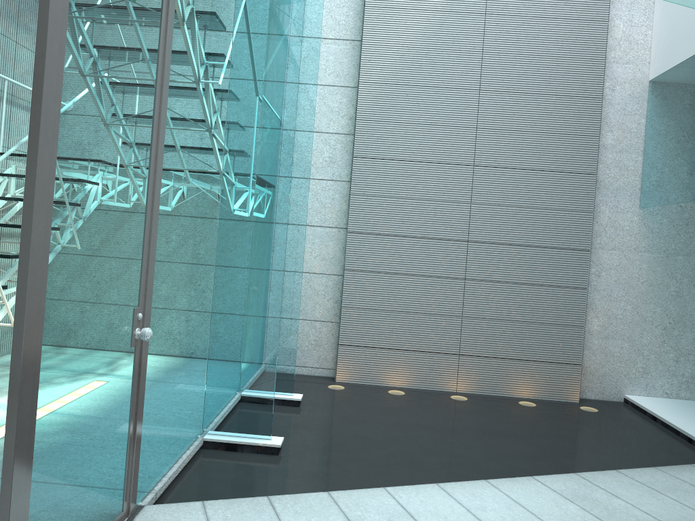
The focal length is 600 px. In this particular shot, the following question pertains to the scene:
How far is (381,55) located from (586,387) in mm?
3263

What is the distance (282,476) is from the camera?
9.60 feet

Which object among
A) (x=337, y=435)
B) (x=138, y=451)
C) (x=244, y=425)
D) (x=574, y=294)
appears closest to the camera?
(x=138, y=451)

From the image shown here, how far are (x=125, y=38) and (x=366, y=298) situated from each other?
10.9 feet

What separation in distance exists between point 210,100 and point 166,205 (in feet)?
2.42

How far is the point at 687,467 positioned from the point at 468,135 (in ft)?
9.16

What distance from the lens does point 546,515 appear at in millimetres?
2581

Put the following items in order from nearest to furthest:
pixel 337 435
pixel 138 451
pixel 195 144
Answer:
pixel 138 451 < pixel 195 144 < pixel 337 435

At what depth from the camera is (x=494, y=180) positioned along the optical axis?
4.92 metres

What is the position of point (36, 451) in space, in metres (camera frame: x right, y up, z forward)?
(-0.82, -0.56, 1.59)

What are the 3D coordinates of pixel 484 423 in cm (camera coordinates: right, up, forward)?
(93, -125, 409)

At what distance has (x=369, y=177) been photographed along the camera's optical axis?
495 cm

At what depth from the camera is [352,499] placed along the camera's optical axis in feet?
8.49

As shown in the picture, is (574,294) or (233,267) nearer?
(233,267)

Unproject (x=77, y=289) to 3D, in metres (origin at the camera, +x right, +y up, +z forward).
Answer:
(-0.78, -0.14, 1.75)

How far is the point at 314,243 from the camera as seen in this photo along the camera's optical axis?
515cm

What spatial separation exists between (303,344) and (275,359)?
1.91 meters

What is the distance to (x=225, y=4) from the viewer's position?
121 inches

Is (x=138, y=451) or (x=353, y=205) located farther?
(x=353, y=205)

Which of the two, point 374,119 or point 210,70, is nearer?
point 210,70

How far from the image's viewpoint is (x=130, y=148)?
6.70 ft

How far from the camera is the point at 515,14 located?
4913 millimetres

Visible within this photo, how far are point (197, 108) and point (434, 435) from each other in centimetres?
242
